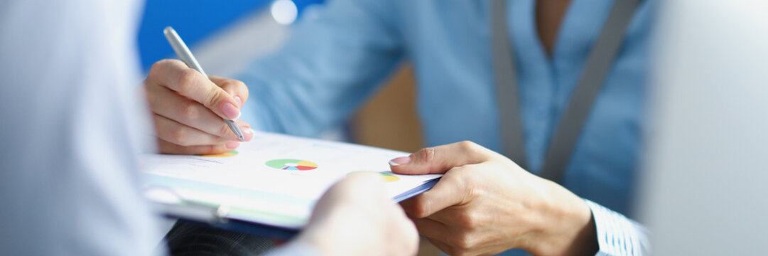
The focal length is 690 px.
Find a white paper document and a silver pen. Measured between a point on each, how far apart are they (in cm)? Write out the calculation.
White paper document: at (273, 176), depth ≈ 57.9 cm
Silver pen: at (195, 66), depth ≈ 66.8 cm
Offset in the image plane ≈ 13.4 cm
Depth offset = 66.8 - 57.9 = 8.9 cm
Straight-line distance = √(offset in the image plane² + depth offset²) = √(13.4² + 8.9²) = 16.1 cm
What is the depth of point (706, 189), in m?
0.43
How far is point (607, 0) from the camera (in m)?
0.89
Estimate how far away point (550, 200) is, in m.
0.69
